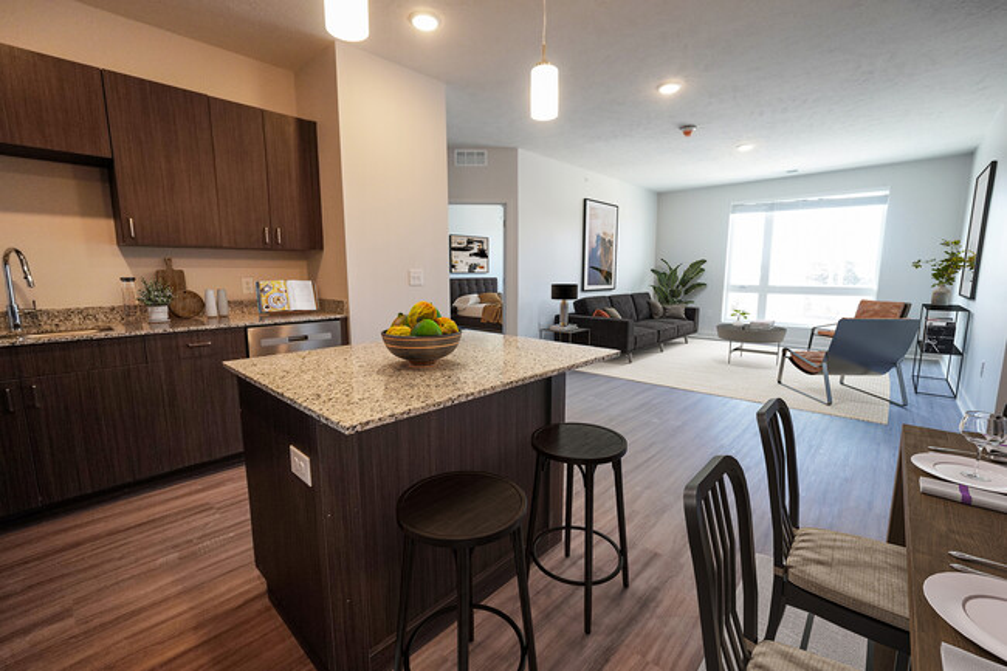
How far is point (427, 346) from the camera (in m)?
1.507
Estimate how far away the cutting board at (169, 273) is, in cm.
292.2
